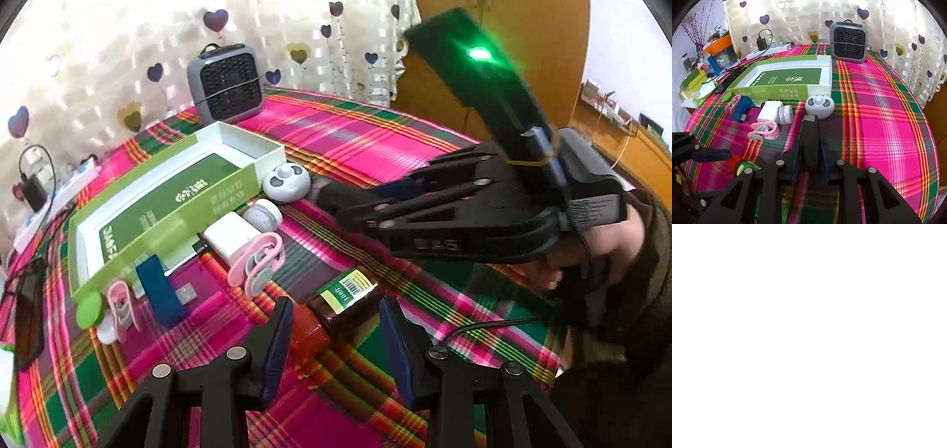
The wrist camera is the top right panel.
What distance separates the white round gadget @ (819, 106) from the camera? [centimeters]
15.2 centimeters.
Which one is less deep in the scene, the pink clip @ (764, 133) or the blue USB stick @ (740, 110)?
The pink clip.
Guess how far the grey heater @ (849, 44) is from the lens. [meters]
0.242 meters.
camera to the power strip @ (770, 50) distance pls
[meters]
0.428 meters.
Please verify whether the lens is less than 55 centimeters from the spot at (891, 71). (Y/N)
Y.
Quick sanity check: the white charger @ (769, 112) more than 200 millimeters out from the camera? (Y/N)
N.
